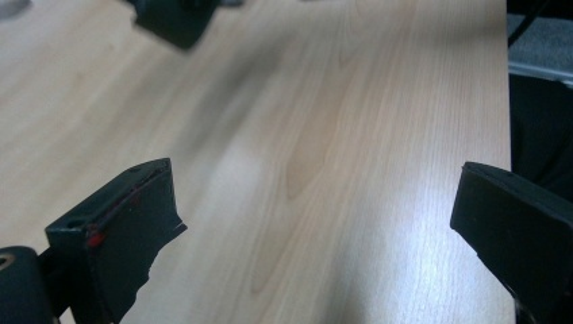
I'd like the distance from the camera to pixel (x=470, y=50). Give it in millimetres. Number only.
248
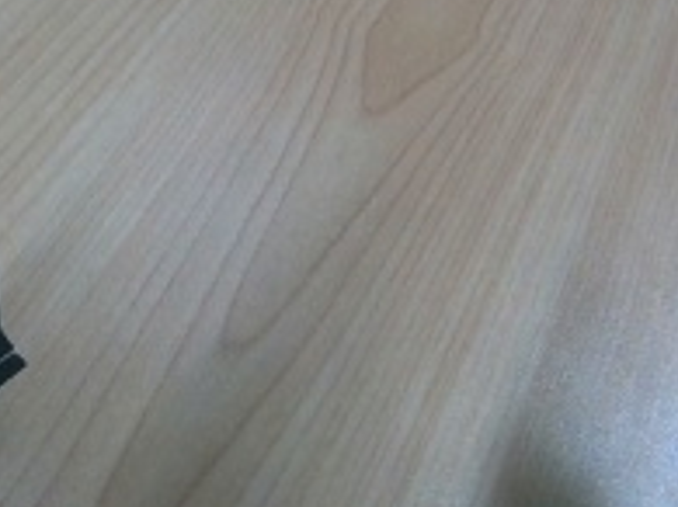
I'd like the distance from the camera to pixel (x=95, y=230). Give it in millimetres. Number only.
140
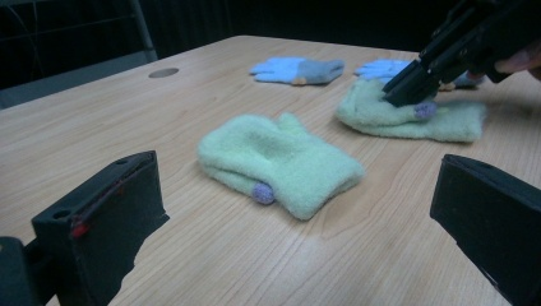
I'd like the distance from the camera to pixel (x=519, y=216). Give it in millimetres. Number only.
61
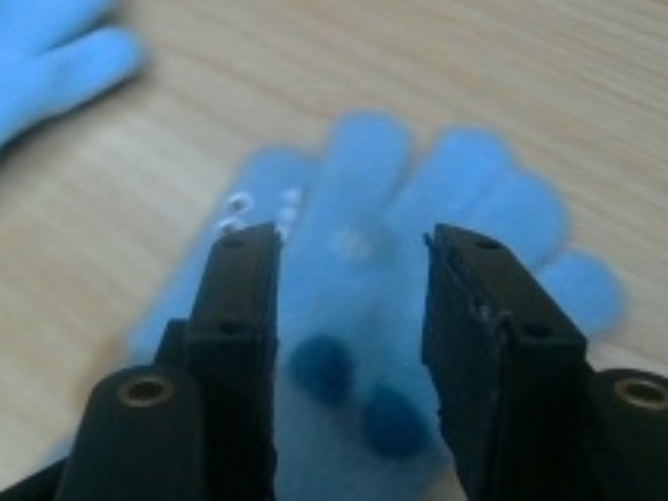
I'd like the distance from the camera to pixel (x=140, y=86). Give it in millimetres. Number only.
183
